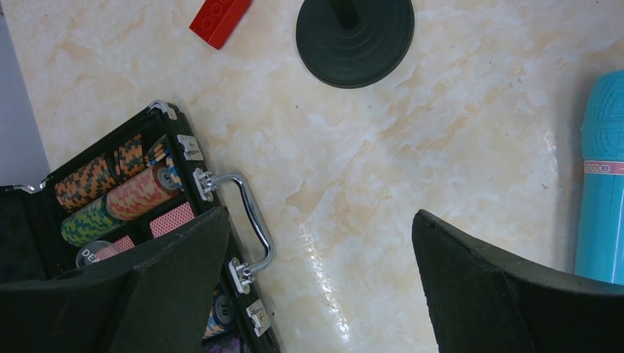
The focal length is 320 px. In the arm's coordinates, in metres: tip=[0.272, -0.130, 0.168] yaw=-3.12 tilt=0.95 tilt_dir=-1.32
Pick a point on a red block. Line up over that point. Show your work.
Red block: at (219, 15)
Going straight down, the gripper lands at: (368, 205)
Offset right in the image ≈ -0.144 m
Offset up in the image ≈ 0.191 m
Image right, in the arm's axes = (cos(yaw), sin(yaw)) = (cos(-3.12), sin(-3.12)) = (-1.000, -0.022)
Image up, in the arm's axes = (-sin(yaw), cos(yaw)) = (0.022, -1.000)
Move = offset right × image right + offset up × image up = -0.144 × (-1.000, -0.022) + 0.191 × (0.022, -1.000) = (0.148, -0.188) m
Goal = tip + move = (0.272, -0.130) + (0.148, -0.188) = (0.420, -0.318) m
Length of the move = √(0.148² + (-0.188)²) = 0.239 m
Lined up before the move (within 0.02 m)? 0.239 ≥ 0.02, so no
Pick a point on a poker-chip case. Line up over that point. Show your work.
Poker-chip case: at (37, 255)
Going straight down, the gripper lands at: (368, 205)
Offset right in the image ≈ -0.376 m
Offset up in the image ≈ -0.062 m
Image right, in the arm's axes = (cos(yaw), sin(yaw)) = (cos(-3.12), sin(-3.12)) = (-1.000, -0.022)
Image up, in the arm's axes = (-sin(yaw), cos(yaw)) = (0.022, -1.000)
Move = offset right × image right + offset up × image up = -0.376 × (-1.000, -0.022) + (-0.062) × (0.022, -1.000) = (0.375, 0.070) m
Goal = tip + move = (0.272, -0.130) + (0.375, 0.070) = (0.647, -0.060) m
Length of the move = √(0.375² + 0.070²) = 0.381 m
Lined up before the move (within 0.02 m)? 0.381 ≥ 0.02, so no
